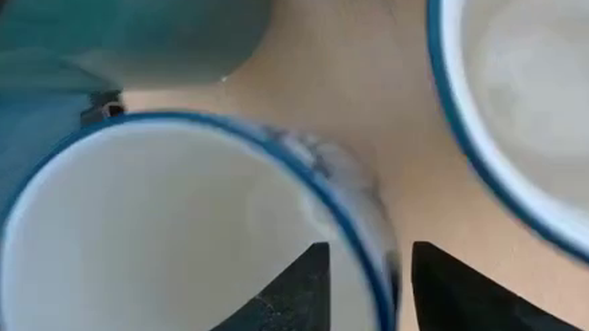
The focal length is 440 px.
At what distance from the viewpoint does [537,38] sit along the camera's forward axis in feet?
0.487

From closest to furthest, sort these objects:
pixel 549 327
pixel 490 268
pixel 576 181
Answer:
1. pixel 549 327
2. pixel 576 181
3. pixel 490 268

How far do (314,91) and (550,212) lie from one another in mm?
126

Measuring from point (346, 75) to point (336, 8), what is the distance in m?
0.027

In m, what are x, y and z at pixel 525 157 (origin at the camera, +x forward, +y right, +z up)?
(0.152, 0.085, 0.003)

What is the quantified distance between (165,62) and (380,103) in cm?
8.0

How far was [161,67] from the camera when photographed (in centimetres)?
14.0

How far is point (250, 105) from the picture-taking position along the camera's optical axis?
0.187 metres

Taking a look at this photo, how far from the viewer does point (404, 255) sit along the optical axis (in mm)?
173

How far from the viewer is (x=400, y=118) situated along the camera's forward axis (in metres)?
0.169

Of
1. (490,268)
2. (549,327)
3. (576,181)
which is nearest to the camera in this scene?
(549,327)

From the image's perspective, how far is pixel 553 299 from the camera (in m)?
0.157

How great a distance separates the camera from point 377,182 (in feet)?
0.569

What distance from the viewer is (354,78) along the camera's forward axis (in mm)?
174

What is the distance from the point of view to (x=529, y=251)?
0.158m

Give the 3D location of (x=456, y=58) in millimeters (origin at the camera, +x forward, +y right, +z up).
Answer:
(62, 24, 16)

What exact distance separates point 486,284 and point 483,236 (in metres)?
0.095

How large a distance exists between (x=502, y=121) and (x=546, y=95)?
0.057ft

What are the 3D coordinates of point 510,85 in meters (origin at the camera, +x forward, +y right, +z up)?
(0.152, 0.078, 0.029)

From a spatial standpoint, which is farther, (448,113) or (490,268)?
(490,268)

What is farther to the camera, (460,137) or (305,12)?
(305,12)

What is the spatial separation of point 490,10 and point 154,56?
112 mm

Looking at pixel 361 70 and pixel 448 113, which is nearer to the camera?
pixel 448 113
